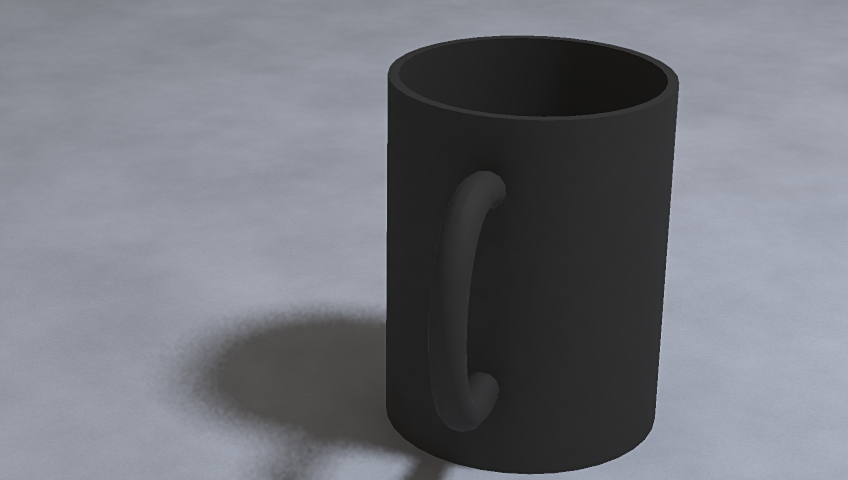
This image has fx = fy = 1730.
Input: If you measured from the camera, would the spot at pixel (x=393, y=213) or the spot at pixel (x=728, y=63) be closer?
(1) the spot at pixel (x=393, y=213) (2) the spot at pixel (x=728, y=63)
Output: (1)
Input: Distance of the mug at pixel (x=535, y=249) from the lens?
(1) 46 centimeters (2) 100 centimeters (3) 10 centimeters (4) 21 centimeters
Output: (1)
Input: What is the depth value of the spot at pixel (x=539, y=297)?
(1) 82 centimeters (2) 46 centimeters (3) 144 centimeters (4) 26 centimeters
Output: (2)
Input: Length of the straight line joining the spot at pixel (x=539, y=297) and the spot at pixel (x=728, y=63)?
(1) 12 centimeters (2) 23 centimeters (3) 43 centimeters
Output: (3)
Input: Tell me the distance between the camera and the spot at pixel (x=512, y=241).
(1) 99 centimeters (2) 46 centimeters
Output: (2)
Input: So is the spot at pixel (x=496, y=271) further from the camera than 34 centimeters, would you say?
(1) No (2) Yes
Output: (2)
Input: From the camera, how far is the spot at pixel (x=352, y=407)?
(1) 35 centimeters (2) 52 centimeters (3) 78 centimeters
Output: (2)
